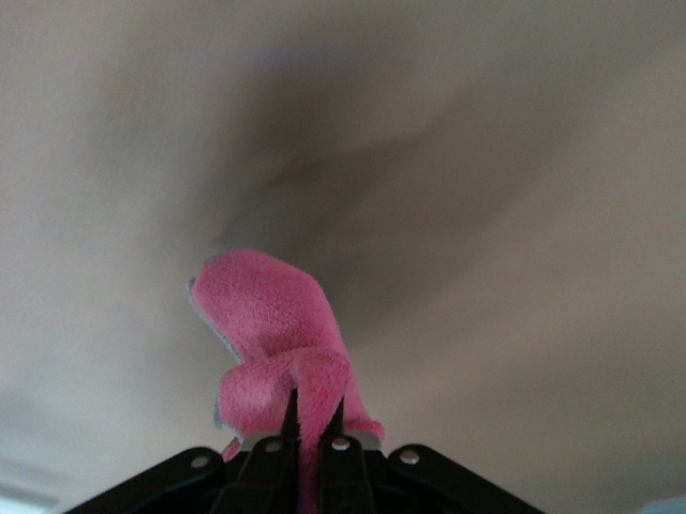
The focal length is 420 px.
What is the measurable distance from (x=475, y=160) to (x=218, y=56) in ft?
0.48

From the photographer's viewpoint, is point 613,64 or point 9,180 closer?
point 613,64

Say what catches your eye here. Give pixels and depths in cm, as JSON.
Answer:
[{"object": "plush nap really well", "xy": [276, 342], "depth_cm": 17.0}]

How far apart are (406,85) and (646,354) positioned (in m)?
0.31

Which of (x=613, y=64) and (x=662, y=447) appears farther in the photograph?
(x=662, y=447)

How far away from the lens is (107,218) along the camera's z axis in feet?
0.89

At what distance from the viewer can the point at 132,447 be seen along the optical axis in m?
0.50

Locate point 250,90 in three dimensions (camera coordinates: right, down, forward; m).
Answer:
(-0.049, -0.086, 0.211)

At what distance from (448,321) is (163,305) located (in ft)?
0.74

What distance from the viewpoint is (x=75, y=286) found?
1.025ft

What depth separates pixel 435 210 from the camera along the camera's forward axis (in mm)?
257

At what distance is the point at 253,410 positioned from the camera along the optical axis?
0.15 metres

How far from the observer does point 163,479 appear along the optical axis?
101 mm

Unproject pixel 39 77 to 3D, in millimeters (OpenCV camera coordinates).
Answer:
(-157, -93, 211)

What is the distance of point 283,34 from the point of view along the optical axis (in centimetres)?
19.3

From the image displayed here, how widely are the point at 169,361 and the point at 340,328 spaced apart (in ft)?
0.54

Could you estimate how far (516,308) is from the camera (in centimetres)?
31.4

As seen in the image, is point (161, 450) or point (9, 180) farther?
point (161, 450)
